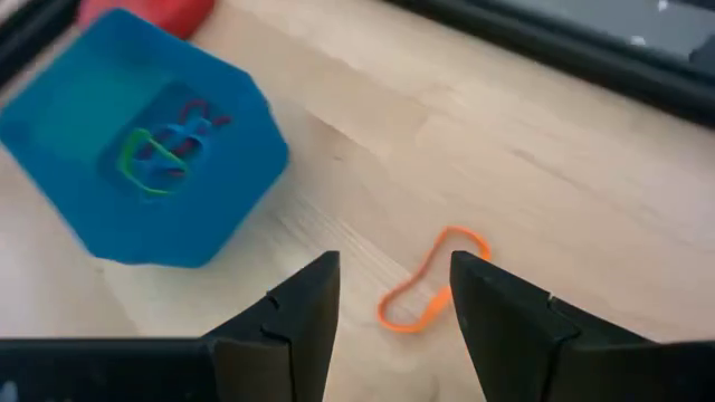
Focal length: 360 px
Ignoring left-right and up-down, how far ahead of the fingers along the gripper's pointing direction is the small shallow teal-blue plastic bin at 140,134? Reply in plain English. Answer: Approximately 20.9 centimeters.
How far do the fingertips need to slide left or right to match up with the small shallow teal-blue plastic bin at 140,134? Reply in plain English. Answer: Maybe 19.6 centimeters left.
